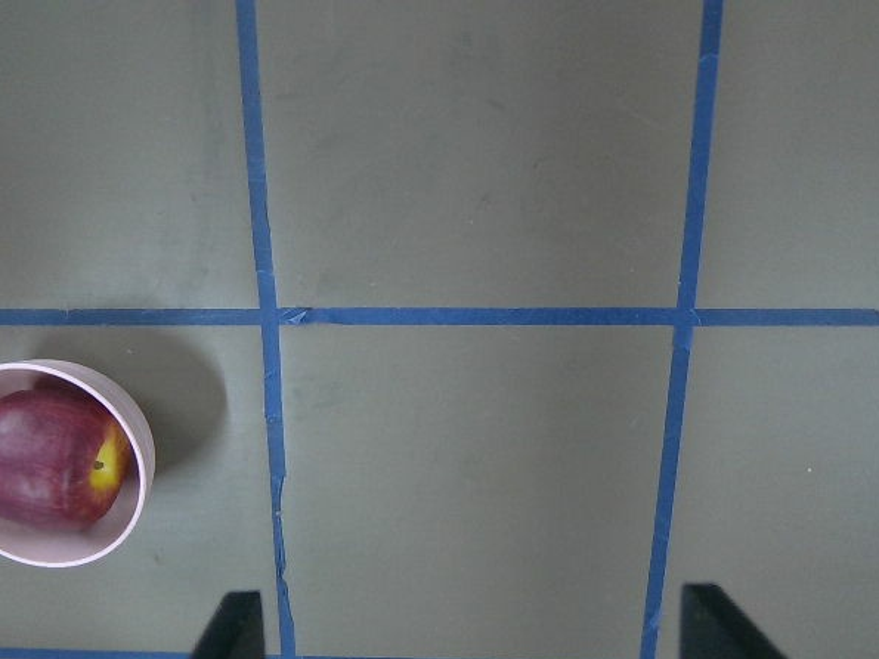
gripper advance to level with the bowl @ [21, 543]: 22 cm
lateral correction for the apple: left
lateral move to align with the bowl: left by 24 cm
the apple ahead of fingertips along the gripper's pointing direction: 19 cm
